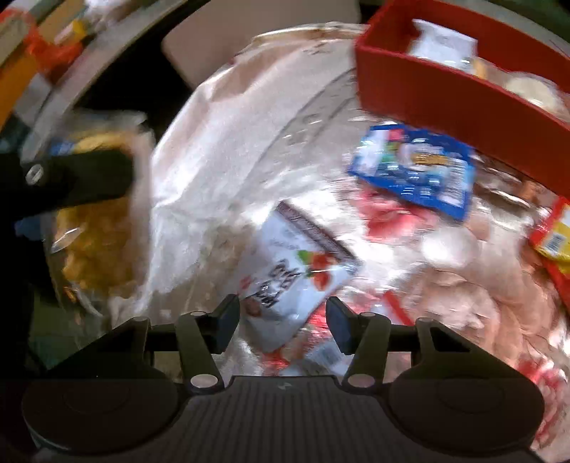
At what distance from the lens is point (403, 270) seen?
0.523 feet

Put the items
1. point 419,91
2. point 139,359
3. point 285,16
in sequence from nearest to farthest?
point 139,359, point 419,91, point 285,16

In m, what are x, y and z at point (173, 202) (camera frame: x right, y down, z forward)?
(-0.103, -0.036, 0.230)

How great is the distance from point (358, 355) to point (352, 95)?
234 millimetres

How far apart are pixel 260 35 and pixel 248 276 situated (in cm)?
30.7

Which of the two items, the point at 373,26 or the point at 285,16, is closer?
the point at 373,26

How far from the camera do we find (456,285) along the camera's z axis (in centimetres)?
14.6

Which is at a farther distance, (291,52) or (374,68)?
(291,52)

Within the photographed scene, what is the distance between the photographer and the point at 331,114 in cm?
21.8

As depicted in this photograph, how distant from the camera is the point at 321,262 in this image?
0.577ft

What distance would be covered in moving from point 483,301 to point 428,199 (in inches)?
3.15

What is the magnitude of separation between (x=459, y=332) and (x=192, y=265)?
200mm

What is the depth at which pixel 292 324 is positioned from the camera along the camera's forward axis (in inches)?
6.57

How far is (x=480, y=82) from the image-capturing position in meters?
0.116

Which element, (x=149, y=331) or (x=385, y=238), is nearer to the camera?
(x=149, y=331)

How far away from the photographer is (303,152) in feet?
0.690

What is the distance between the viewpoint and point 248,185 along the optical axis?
0.699 ft

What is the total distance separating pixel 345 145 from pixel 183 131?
0.163 m

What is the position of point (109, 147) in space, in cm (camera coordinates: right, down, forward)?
(-5.9, -3.2, 7.1)

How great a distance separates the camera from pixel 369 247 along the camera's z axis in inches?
6.72

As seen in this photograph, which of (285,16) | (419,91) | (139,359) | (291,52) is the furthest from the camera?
(285,16)

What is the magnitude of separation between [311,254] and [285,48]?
0.259 meters

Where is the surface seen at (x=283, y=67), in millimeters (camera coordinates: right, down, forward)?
(-2, -203, 262)
